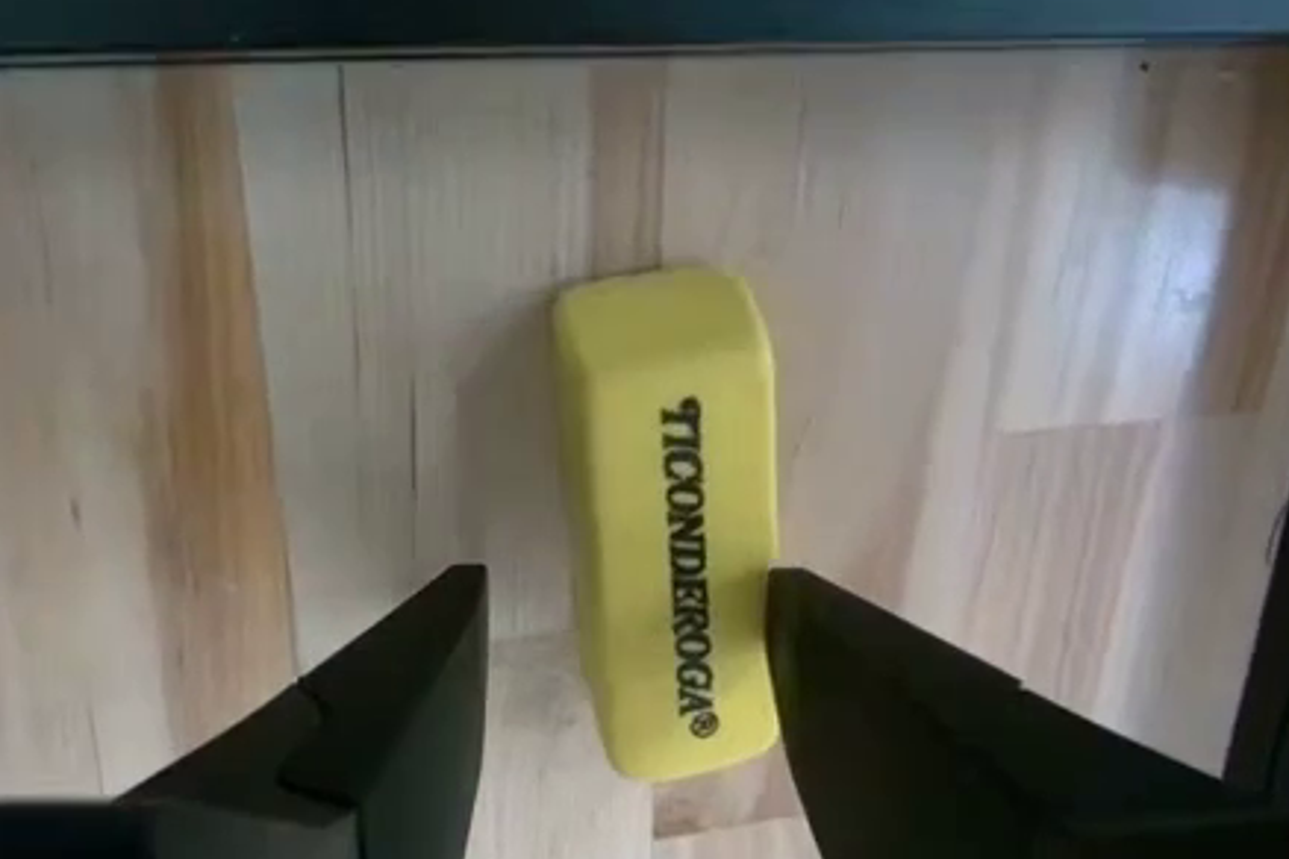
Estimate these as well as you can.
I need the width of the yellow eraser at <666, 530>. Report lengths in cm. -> To grasp the yellow eraser at <666, 530>, the gripper must open about 2.3 cm.
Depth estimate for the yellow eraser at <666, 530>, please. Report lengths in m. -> The distance from the camera to the yellow eraser at <666, 530> is 0.105 m.
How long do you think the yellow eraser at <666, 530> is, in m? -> The real-world length of the yellow eraser at <666, 530> comes to approximately 0.060 m.
